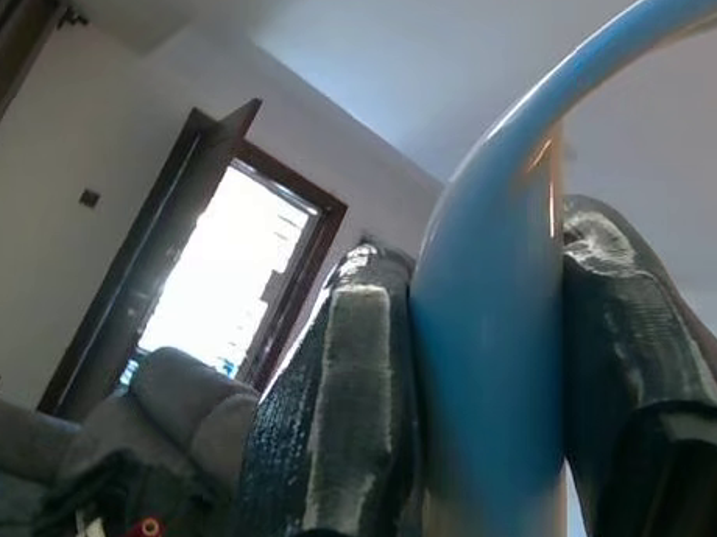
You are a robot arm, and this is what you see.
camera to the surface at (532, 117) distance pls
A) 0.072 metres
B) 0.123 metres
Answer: A
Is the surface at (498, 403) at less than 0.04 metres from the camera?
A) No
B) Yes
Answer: A
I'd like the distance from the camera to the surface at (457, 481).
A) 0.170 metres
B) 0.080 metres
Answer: B
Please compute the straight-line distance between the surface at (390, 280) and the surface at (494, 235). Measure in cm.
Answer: 1.4 centimetres
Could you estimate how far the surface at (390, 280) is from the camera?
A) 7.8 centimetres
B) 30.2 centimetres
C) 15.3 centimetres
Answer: A
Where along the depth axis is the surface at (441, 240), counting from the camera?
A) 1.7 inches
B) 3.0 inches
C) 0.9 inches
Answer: B
